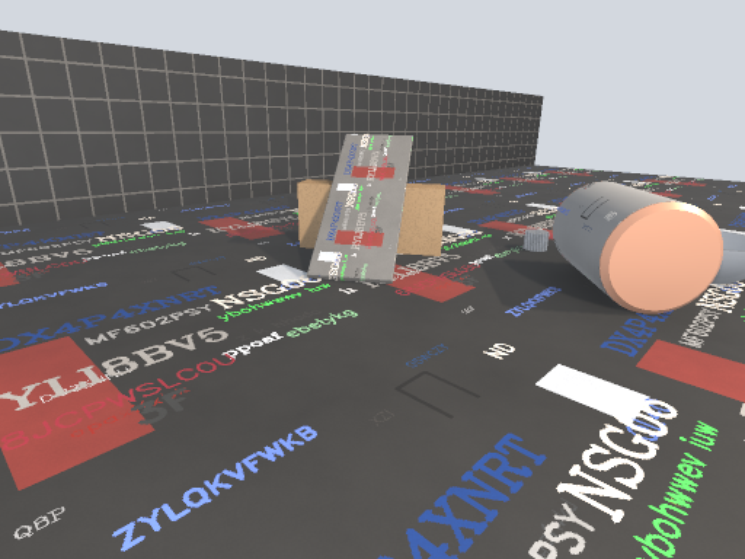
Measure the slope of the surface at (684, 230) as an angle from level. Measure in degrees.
90
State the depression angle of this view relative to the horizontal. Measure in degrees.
19
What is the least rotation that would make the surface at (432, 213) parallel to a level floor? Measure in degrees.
90
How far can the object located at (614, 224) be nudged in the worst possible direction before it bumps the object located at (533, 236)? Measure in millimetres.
43
